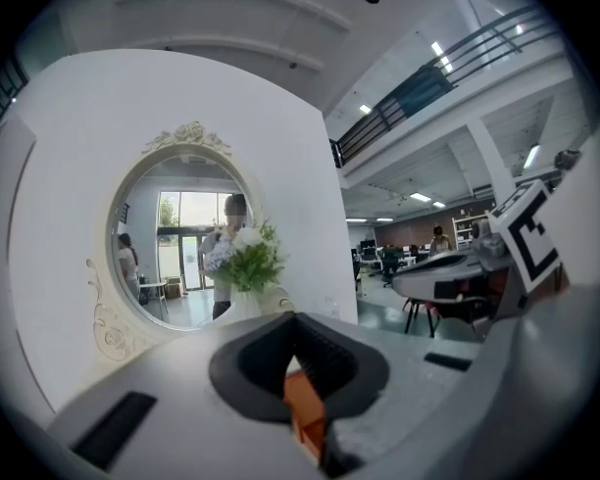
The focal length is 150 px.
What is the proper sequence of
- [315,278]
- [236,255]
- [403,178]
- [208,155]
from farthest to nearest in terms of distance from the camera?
[403,178] → [315,278] → [208,155] → [236,255]

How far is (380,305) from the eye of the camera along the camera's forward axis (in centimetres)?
262.4

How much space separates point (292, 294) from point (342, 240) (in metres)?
0.343

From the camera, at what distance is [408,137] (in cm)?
175.8

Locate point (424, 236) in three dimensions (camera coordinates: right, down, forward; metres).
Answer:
(4.258, -0.109, 4.251)

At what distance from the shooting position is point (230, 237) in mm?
318

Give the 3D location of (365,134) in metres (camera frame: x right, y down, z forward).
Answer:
(1.357, -2.169, 2.532)

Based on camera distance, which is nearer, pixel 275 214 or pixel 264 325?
pixel 264 325

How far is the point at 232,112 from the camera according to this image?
455 mm

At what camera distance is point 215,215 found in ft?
1.411

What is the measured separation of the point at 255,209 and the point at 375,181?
11.122 ft

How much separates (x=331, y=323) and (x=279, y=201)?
49.2 centimetres

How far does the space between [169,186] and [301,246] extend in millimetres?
503

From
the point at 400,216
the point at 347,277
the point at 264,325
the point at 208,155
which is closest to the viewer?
the point at 264,325

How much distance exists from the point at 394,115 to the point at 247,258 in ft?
10.998

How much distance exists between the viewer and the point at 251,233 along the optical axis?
0.971 feet

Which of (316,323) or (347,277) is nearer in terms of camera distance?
(316,323)

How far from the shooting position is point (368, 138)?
2529 millimetres

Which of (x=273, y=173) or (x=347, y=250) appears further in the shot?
(x=347, y=250)

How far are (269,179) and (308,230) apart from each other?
0.245m

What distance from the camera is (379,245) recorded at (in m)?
5.000

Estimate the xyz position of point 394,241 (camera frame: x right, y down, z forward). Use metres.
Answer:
(3.448, 0.059, 4.892)

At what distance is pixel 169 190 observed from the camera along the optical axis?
14.10 inches
